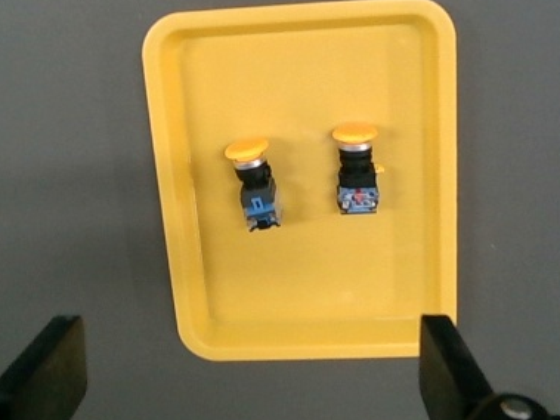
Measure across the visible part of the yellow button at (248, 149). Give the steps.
Physical span ~ 3.9 cm
Edges: (225, 154), (268, 146)
Apparent span = sqrt((268 - 225)**2 + (154 - 146)**2) = 44 px
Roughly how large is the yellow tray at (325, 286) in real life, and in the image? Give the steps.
Physical span ~ 33.1 cm
Edges: (296, 5), (315, 356)
Apparent span = sqrt((315 - 296)**2 + (356 - 5)**2) = 352 px
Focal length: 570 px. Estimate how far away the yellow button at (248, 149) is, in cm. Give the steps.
Distance from the camera = focal length * physical span / apparent span = 570 * 3.9 / 44 = 50.5 cm
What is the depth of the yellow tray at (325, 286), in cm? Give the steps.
Distance from the camera = focal length * physical span / apparent span = 570 * 33.1 / 352 = 53.6 cm
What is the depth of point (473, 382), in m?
0.115
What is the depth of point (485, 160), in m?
0.522
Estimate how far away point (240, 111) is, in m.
0.528
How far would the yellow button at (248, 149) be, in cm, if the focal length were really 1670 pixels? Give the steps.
Distance from the camera = focal length * physical span / apparent span = 1670 * 3.9 / 44 = 148.0 cm
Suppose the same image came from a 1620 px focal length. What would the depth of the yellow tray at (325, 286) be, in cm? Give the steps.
Distance from the camera = focal length * physical span / apparent span = 1620 * 33.1 / 352 = 152.3 cm
